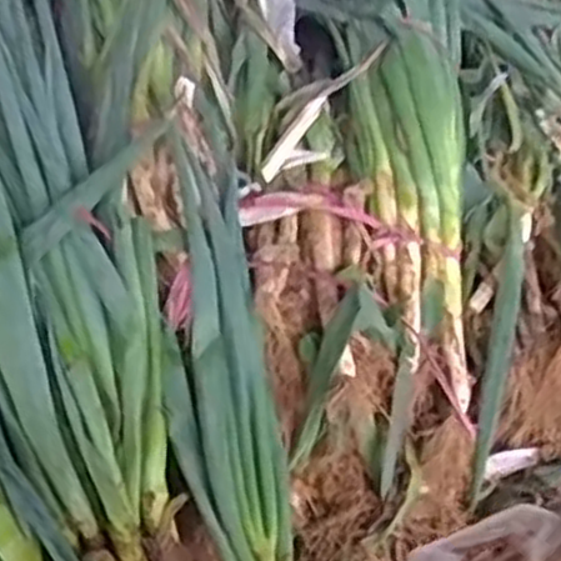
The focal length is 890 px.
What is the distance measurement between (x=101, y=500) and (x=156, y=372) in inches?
5.81

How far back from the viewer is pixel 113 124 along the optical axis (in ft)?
3.607

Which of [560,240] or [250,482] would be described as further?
[560,240]

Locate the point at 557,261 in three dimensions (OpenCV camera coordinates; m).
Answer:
(0.402, -0.025, 1.321)

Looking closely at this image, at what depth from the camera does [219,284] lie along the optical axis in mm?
1013

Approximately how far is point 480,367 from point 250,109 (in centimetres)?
48.6

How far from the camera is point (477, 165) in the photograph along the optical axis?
1348 mm

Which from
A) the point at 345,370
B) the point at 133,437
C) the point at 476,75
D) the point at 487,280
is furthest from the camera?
the point at 476,75

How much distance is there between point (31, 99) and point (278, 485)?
53.2 centimetres

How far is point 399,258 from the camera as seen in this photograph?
119.7 cm

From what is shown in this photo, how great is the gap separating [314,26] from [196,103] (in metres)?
0.316

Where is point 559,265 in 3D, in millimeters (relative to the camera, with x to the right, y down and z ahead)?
(403, -19, 1317)

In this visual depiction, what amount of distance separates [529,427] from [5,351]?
0.690 m

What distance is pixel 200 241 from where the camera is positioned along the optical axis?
1.027 metres

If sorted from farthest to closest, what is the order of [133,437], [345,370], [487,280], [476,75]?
1. [476,75]
2. [487,280]
3. [345,370]
4. [133,437]

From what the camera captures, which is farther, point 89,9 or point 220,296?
point 89,9

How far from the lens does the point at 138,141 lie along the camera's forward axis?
110.5cm

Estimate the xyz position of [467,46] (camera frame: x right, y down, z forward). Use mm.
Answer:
(293, -364, 1460)

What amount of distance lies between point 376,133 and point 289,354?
385 millimetres

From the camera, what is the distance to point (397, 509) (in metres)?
1.044

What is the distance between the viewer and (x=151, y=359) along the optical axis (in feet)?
3.010

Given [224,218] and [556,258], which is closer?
[224,218]

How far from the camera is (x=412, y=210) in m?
1.224
